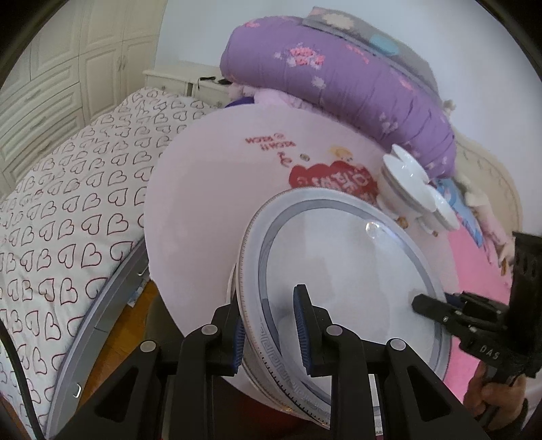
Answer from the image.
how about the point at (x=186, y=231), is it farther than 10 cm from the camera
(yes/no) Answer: Yes
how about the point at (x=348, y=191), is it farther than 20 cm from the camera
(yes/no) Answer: Yes
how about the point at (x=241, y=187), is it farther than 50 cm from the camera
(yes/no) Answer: No
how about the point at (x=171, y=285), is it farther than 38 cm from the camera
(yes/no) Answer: No
